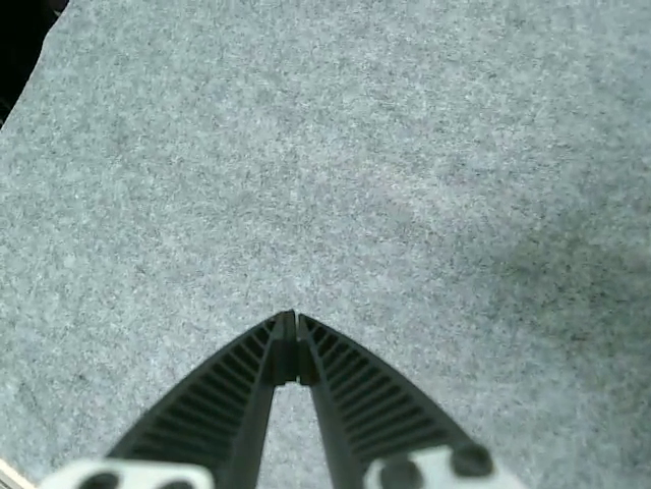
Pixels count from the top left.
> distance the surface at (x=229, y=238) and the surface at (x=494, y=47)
20.2 centimetres
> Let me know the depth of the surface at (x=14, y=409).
Somewhere near 31.1 centimetres.
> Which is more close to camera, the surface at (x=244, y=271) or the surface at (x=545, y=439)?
That's the surface at (x=545, y=439).
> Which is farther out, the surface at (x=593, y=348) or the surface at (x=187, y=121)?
I'd go with the surface at (x=187, y=121).
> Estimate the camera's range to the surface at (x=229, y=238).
Looks like 29.8 centimetres.
